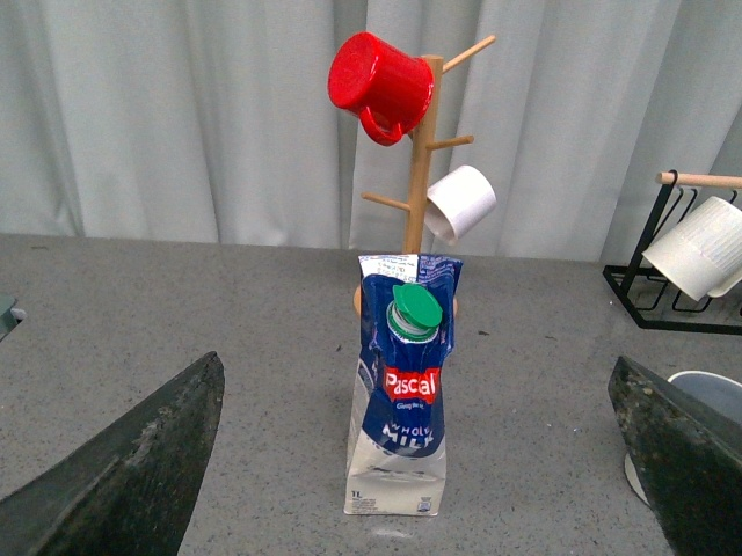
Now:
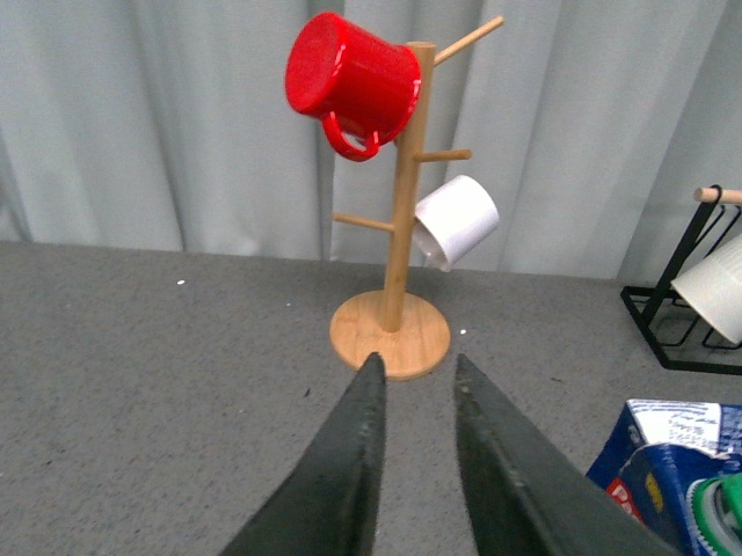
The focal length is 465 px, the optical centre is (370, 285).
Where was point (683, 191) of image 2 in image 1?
[651, 182]
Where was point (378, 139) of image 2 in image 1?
[401, 129]
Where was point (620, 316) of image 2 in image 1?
[603, 289]
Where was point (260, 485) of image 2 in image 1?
[307, 414]
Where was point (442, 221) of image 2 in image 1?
[450, 201]
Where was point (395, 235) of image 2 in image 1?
[411, 213]
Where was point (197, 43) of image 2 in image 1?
[241, 61]
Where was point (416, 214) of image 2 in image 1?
[428, 196]
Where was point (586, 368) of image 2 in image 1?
[573, 329]
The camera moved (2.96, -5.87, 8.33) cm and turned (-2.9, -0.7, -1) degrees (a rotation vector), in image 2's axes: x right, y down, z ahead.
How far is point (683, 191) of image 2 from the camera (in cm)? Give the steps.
Match in image 1: (651, 182)
Lens distortion: small
Corrected for the turn = (651, 182) rotated by (2.9, 0.7, 1) degrees = (664, 161)
Shift in y = 161 - 191 = -30 px
Pixels from centre = 161 - 285 = -124 px
Depth = (focal length · move down - pixels from centre · move ahead) / shift = (465 · (-5.87) - (-124) · 8.33) / (-30) = (-2729.55 - (-1032.92)) / (-30) = -1696.63 / (-30) = 56.6 cm
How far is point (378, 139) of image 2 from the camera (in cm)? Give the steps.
Match in image 1: (401, 129)
Lens distortion: small
Corrected for the turn = (401, 129) rotated by (2.9, 0.7, 1) degrees = (410, 103)
Shift in y = 103 - 139 = -36 px
Pixels from centre = 103 - 285 = -182 px
Depth = (focal length · move down - pixels from centre · move ahead) / shift = (465 · (-5.87) - (-182) · 8.33) / (-36) = (-2729.55 - (-1516.06)) / (-36) = -1213.49 / (-36) = 33.7 cm
